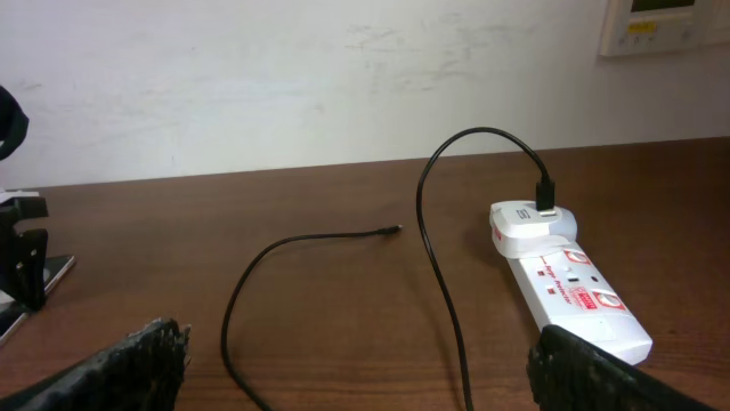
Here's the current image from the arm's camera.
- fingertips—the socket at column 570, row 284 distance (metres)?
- approx. 0.27 metres
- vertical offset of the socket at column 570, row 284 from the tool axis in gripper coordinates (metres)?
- down by 0.12 metres
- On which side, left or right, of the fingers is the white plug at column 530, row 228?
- right
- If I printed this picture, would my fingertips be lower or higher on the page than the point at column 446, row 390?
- higher
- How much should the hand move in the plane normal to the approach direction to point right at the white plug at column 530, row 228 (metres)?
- right by 0.15 metres and down by 0.09 metres
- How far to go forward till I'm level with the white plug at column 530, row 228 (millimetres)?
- approx. 221 millimetres
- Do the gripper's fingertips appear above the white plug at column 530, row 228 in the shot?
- no
